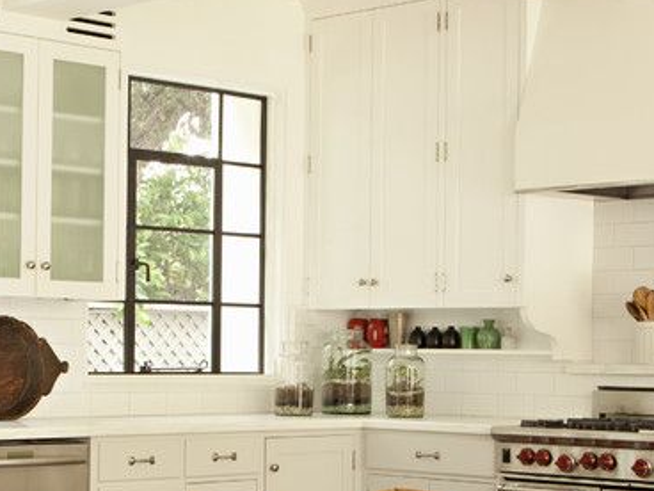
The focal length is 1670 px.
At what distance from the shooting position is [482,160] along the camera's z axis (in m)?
7.33

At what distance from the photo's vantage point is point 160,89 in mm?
7705

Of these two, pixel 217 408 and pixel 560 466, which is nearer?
pixel 560 466

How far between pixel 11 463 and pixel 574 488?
7.14 feet

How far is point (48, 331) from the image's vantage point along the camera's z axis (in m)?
7.01

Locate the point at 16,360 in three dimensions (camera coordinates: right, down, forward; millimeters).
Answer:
(-1257, 464, 6732)

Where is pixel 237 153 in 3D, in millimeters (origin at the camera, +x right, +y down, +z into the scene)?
(-428, -434, 8010)

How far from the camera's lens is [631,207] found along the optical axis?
733 cm

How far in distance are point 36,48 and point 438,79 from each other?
6.09 ft

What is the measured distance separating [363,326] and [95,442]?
2083mm

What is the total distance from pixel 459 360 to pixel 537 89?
4.61 ft

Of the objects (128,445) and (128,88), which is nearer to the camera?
(128,445)

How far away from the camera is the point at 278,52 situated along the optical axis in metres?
8.01

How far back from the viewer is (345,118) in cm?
793

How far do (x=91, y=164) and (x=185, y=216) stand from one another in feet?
3.37

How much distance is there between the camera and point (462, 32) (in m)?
7.43

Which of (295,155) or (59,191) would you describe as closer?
(59,191)

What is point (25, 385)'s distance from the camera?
671cm

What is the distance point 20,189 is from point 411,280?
6.27 feet

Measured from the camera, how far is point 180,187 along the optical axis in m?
7.80

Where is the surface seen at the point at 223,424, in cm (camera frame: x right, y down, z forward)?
(-43, 74, 689)
